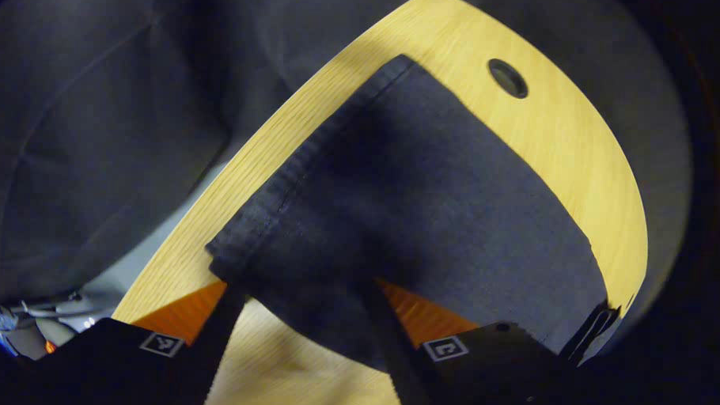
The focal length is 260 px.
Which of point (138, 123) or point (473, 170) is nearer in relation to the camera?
point (473, 170)

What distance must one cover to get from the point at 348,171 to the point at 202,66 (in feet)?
1.407

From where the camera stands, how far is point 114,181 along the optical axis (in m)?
0.360

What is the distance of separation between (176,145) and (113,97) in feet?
0.844

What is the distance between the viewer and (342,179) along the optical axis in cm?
14.8

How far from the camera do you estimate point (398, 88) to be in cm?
15.9

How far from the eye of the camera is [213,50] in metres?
0.328

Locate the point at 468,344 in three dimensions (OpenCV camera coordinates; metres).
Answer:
(0.045, 0.062, 0.077)

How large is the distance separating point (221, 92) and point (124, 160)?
0.917ft

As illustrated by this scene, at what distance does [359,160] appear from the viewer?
15.1 centimetres

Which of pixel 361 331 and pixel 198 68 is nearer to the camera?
pixel 361 331

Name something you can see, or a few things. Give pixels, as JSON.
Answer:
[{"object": "wooden table", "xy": [547, 134]}]

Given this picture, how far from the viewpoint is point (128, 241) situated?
65.2cm

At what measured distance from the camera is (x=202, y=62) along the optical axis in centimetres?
33.2

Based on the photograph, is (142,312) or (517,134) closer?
(142,312)

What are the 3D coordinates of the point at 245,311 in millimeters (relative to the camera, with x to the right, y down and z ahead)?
(-64, 77, 129)

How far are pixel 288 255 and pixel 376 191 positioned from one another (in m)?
0.066

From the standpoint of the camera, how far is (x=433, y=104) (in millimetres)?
164
